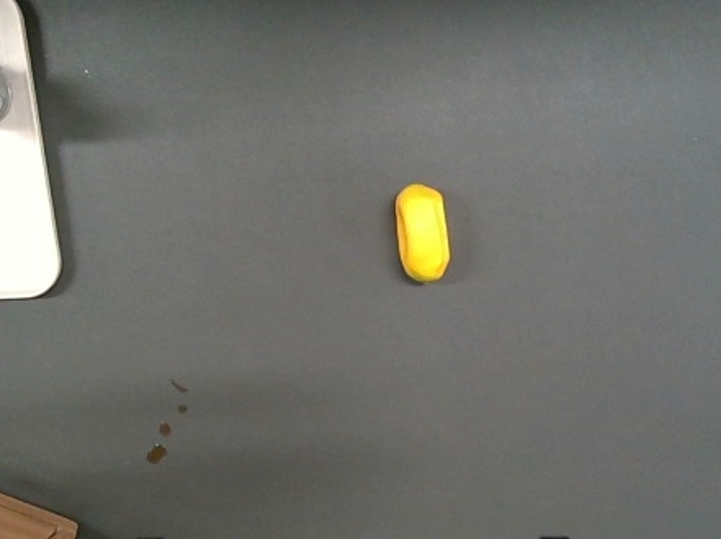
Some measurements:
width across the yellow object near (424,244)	4 centimetres
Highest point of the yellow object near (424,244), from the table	5 centimetres
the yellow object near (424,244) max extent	8 centimetres
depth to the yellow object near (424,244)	52 centimetres
